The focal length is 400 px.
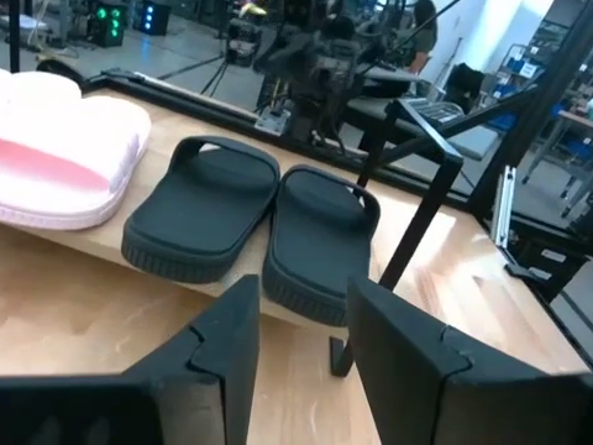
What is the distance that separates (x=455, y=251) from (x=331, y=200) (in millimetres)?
299

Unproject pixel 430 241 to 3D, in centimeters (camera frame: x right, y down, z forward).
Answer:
(19.8, 2.9, 60.7)

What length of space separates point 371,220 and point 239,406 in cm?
31.4

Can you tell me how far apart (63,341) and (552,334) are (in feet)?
1.669

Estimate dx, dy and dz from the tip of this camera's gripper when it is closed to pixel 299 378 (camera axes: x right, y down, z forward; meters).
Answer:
(-0.001, 0.094, 0.183)

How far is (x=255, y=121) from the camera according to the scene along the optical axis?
2.583 ft

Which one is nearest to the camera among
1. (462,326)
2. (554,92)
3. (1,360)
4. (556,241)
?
(1,360)

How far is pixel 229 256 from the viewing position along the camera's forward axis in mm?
264

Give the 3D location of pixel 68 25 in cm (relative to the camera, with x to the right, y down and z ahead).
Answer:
(-218.0, -188.5, 367.7)

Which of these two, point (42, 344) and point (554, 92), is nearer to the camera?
point (42, 344)

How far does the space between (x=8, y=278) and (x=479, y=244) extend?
64.2 cm

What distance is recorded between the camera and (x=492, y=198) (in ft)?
2.540

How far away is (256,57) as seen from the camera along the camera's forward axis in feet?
1.728

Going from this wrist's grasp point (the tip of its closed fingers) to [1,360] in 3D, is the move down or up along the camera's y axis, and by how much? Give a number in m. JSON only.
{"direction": "down", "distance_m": 0.062}

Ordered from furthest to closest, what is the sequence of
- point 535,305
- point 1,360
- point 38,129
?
point 535,305 > point 38,129 > point 1,360

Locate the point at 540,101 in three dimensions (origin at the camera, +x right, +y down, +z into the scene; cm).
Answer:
(39.2, -19.4, 66.7)

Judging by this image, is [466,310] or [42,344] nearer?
[42,344]

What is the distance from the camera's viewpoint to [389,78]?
1.318 meters

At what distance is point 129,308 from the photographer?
29.3cm

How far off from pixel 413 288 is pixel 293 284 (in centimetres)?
24.2

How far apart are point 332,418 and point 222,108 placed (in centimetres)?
66.7

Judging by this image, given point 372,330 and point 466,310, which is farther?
point 466,310

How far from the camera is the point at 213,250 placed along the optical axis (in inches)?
10.20

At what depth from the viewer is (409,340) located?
2.80 inches

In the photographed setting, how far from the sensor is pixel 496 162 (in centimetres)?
74.0

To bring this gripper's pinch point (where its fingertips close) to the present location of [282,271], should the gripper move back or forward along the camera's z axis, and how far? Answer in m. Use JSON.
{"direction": "forward", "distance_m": 0.157}

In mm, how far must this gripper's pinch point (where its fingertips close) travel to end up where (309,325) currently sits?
173
